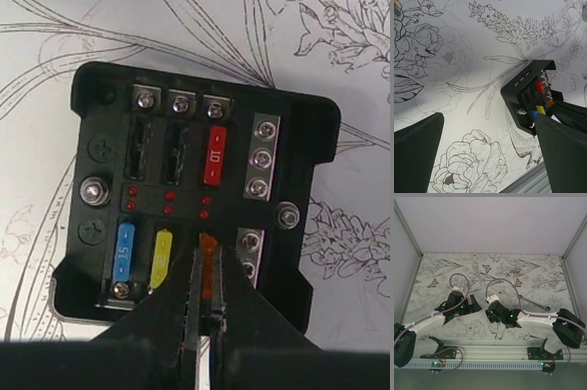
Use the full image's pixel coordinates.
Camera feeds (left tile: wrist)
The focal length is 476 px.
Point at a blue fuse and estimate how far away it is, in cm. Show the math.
Location: (124, 251)
Opposite edges: (120, 281), (126, 222)
Size in the image = √((126 − 120)² + (281 − 222)²) = 59 px
Actual size ≈ 2.0 cm
Depth = focal length × actual size ÷ size in the image = 476 × 2.0 ÷ 59 = 16.1 cm
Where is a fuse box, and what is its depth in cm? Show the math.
Location: (197, 199)
Opposite edges: (71, 190), (305, 214)
Size in the image = √((305 − 71)² + (214 − 190)²) = 235 px
Actual size ≈ 8.6 cm
Depth = focal length × actual size ÷ size in the image = 476 × 8.6 ÷ 235 = 17.4 cm
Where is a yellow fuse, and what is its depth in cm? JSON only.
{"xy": [162, 256], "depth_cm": 15.8}
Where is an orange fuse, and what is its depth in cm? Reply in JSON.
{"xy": [207, 248], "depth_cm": 13.8}
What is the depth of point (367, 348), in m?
0.204
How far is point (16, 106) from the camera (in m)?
0.180
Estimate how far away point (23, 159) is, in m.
0.182
